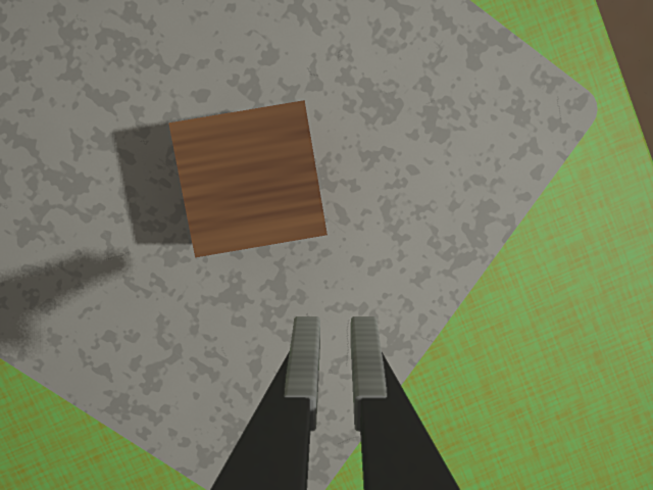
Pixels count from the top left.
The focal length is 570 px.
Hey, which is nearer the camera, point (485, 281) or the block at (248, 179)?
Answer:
The block at (248, 179)
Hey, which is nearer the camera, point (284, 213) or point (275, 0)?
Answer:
Point (284, 213)
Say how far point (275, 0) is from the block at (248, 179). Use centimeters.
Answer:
9.5 centimetres
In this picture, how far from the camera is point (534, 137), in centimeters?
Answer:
26.4 centimetres
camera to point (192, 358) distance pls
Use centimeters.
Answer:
26.9 centimetres
